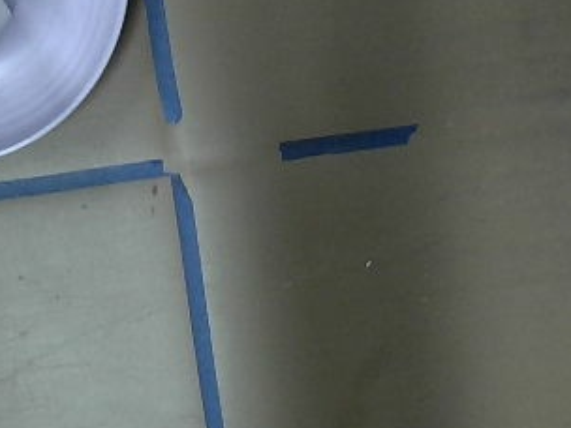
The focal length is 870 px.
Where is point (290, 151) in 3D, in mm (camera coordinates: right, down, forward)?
(2, -34, 473)

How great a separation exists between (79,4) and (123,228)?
0.122 meters

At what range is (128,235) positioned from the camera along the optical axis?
1.560 feet

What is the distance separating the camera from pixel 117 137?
18.32 inches

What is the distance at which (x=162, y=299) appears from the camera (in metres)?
0.483

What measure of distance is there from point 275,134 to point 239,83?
0.109 ft

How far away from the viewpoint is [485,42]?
469mm

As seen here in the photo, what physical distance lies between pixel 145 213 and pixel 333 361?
0.135 m

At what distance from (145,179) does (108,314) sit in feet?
0.263

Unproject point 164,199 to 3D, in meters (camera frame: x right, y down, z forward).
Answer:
(-0.067, -0.008, 0.473)

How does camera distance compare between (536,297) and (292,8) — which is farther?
(536,297)

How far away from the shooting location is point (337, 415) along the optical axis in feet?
1.645

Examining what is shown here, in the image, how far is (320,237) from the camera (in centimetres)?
48.2

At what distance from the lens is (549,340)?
0.500 meters

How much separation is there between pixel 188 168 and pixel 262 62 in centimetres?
6.9

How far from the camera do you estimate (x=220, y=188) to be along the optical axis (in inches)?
18.66

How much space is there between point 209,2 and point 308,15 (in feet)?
0.173

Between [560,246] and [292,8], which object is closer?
[292,8]

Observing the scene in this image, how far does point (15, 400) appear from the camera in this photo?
489mm

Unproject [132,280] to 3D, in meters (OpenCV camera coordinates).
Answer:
(-0.086, 0.037, 0.480)
